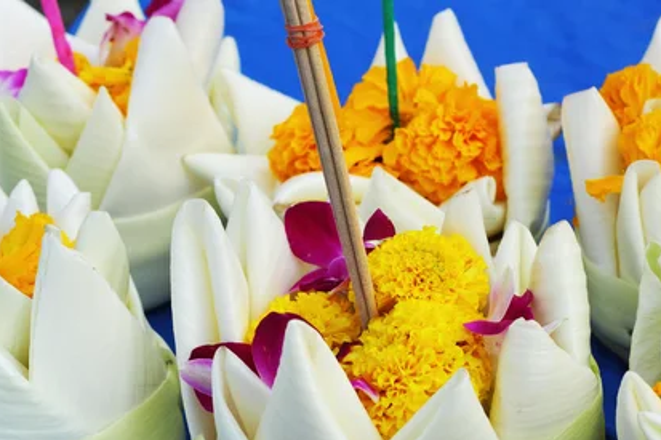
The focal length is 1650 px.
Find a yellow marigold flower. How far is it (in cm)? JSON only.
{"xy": [416, 359], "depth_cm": 53.2}
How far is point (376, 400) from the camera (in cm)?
53.4
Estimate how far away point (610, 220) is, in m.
0.644
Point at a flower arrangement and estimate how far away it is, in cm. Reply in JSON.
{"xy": [405, 135], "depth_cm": 67.5}
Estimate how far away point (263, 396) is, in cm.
53.2
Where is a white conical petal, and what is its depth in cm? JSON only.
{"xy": [204, 296], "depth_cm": 57.3}
